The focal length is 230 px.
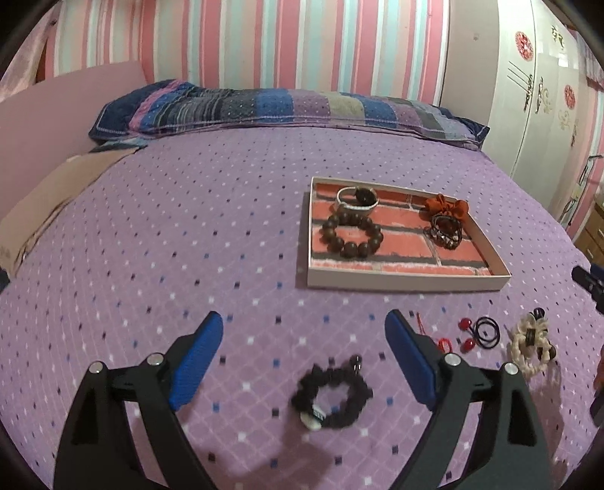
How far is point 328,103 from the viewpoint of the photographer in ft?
2.989

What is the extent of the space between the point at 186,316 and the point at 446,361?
255 millimetres

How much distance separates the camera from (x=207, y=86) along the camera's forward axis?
126.7 centimetres

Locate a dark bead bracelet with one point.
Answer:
(352, 235)

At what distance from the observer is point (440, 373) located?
0.065m

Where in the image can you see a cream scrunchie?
(530, 349)

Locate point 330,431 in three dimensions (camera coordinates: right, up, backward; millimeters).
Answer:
(24, -162, -156)

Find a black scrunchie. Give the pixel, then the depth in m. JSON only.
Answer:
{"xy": [332, 396], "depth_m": 0.183}

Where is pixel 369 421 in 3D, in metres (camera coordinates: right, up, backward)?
(0.061, -0.159, -0.162)

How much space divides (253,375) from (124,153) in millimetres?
969

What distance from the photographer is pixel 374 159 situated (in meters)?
0.651

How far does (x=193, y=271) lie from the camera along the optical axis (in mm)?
292

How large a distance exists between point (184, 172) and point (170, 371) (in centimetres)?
59.6

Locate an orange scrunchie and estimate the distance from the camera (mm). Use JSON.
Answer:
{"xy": [447, 205], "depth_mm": 406}

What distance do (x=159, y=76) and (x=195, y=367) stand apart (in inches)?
78.04

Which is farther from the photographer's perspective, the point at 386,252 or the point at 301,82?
the point at 301,82

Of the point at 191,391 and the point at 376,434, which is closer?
the point at 191,391

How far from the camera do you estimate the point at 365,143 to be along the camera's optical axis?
0.785 metres

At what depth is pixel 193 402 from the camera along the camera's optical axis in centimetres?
16.3

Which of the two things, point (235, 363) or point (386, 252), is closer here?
point (235, 363)

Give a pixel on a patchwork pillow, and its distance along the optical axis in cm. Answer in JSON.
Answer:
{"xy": [287, 109], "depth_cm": 89.4}

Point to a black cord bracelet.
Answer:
[444, 231]

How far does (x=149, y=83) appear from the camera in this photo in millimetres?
1145
